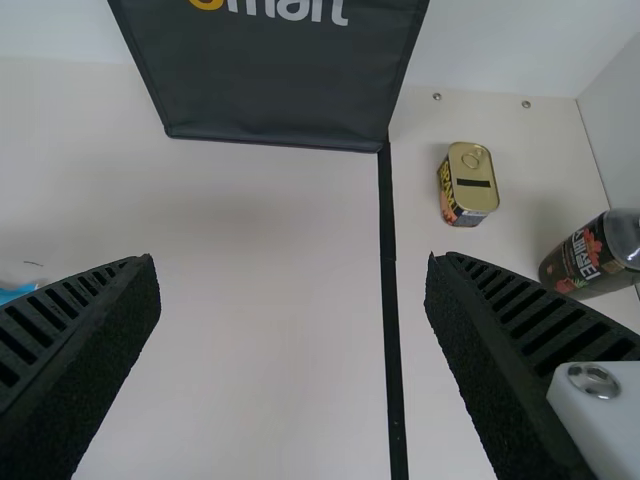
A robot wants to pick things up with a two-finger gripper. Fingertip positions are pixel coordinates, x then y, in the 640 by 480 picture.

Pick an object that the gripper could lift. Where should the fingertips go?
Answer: [[434, 206], [497, 218]]

